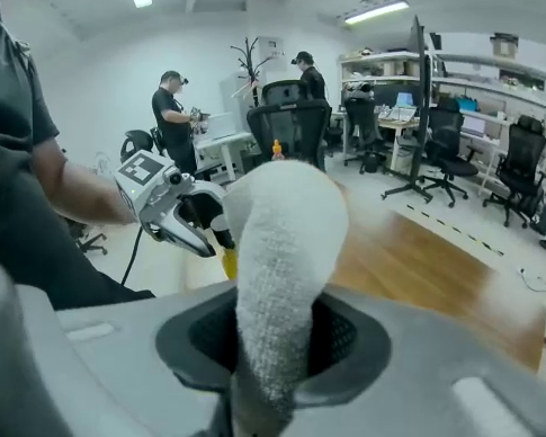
From where the picture was taken, the point at column 401, row 130 is about 5.4 feet away.
For the point at column 258, row 53 versus the point at column 291, row 95, closer to the camera is the point at column 291, row 95.
The camera's distance to the point at column 375, row 231 comes out to 1.4 feet.
From the point at column 375, row 231 to the point at column 227, row 45 it is 10.0 feet.
Measured in 3D, the distance from the point at column 401, row 130 to the point at column 383, row 177 is 2.3 feet.
